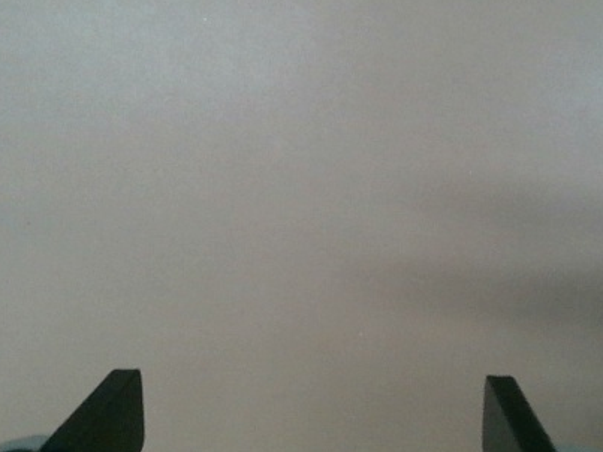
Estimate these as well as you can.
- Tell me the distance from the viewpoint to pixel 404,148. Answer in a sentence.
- Pixel 404,148 is at a depth of 55.9 centimetres.
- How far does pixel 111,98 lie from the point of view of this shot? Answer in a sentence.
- Pixel 111,98 is at a depth of 57.5 centimetres.
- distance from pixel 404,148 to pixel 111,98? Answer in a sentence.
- The real-world distance between pixel 404,148 and pixel 111,98 is approximately 29.0 centimetres.
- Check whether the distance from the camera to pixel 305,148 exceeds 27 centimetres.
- Yes
